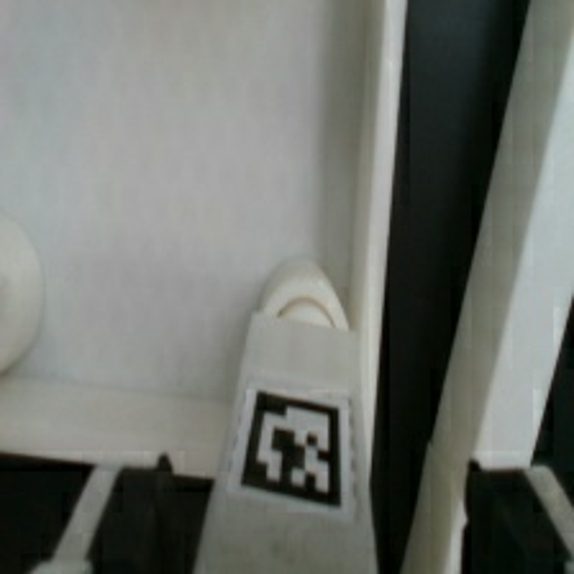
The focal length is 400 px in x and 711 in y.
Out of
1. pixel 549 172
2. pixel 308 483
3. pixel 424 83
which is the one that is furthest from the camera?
pixel 424 83

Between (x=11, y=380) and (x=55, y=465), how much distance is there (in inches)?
0.99

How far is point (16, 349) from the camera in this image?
0.15 metres

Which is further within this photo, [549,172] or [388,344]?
[388,344]

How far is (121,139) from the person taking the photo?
0.492ft

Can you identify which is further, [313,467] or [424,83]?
[424,83]

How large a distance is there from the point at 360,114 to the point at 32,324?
13.0 cm

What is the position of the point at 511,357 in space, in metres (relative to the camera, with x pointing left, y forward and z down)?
(-0.074, 0.137, 0.014)

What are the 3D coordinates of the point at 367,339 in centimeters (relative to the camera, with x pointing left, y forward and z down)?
(-2.5, 13.2, 1.1)

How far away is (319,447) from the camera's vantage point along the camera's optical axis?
0.09 m

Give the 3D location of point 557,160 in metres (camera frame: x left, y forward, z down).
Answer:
(-0.086, 0.130, -0.022)

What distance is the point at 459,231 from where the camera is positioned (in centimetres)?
16.0

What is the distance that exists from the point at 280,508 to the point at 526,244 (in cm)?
10.2

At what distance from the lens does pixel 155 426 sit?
143mm

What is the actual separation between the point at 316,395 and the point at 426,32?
96 millimetres

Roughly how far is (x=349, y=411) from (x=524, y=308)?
7.5cm

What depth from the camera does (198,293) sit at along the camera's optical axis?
0.513 feet

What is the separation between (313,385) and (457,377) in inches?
3.22

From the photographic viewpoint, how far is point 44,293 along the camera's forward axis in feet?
0.51

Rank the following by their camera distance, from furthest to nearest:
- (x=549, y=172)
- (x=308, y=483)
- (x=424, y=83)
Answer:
(x=424, y=83), (x=549, y=172), (x=308, y=483)

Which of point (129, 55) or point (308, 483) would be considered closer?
point (308, 483)

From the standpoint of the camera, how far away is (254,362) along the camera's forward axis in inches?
4.10

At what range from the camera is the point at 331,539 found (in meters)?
0.07
